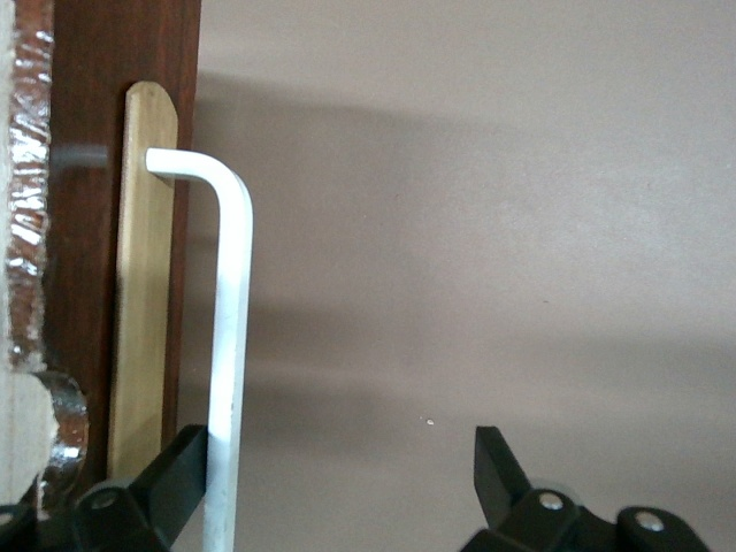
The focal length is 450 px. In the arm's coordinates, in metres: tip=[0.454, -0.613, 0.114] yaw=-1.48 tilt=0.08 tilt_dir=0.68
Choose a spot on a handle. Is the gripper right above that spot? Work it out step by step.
Handle: at (169, 163)
Where the gripper would land: (365, 373)
Error right in the image ≈ -0.048 m
Error up in the image ≈ 0.100 m
Image right, in the arm's axes = (cos(yaw), sin(yaw)) = (cos(-1.48), sin(-1.48)) = (0.091, -0.996)
Image up, in the arm's axes = (-sin(yaw), cos(yaw)) = (0.996, 0.091)
Move = error right × image right + error up × image up = -0.048 × (0.091, -0.996) + 0.100 × (0.996, 0.091) = (0.095, 0.057) m
Goal = tip + move = (0.454, -0.613) + (0.095, 0.057) = (0.549, -0.556) m
Length of the move = √(0.095² + 0.057²) = 0.111 m
Lined up (within 0.02 m)? 0.111 ≥ 0.02, so no
